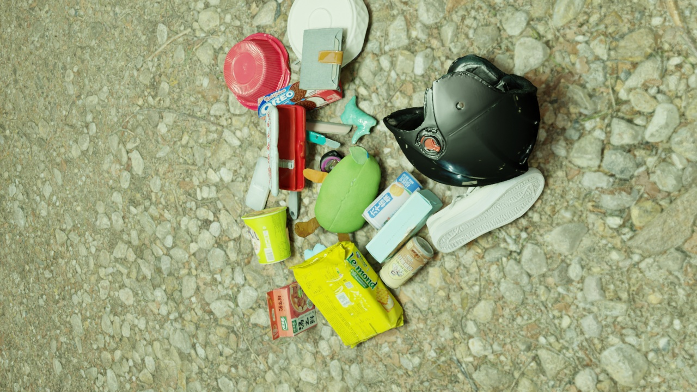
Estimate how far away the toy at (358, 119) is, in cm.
112.0
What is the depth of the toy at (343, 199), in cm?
111.1
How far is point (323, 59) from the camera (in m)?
1.07
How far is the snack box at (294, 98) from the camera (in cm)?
116.9
